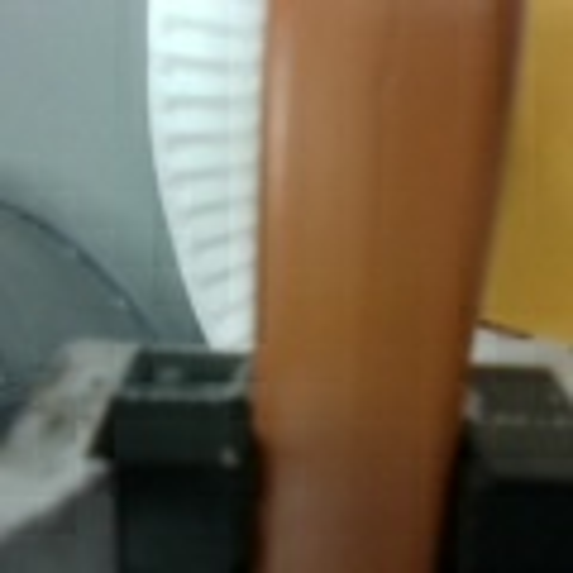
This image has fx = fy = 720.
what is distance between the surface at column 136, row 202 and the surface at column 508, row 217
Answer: 12.7 cm
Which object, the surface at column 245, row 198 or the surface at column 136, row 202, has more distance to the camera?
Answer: the surface at column 136, row 202
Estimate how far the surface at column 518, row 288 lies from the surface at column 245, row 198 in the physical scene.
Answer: 7.1 cm
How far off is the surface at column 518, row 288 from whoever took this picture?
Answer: 14.7 cm
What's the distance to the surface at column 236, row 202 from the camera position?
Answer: 18.1 cm
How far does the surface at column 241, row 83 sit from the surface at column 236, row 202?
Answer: 2.8 cm
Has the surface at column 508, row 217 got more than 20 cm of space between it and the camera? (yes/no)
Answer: no
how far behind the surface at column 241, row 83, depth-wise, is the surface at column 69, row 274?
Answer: 6.9 cm
